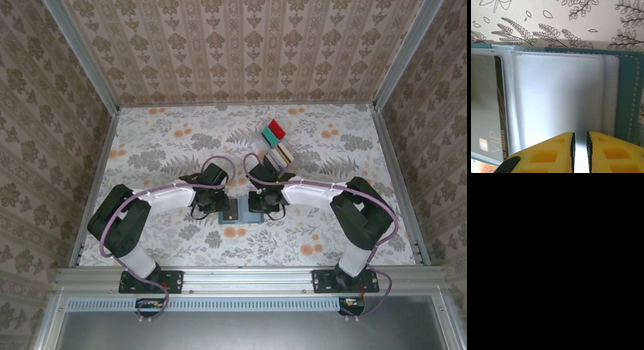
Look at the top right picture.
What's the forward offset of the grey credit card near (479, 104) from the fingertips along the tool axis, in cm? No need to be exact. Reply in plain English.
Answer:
Counting only the direction the gripper points, the grey credit card near (479, 104) is ahead of the jaw tips by 3 centimeters.
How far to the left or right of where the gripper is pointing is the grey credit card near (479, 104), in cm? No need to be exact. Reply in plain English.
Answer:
The horizontal offset in the image from the tool tip to the grey credit card near (479, 104) is 8 centimeters to the left.
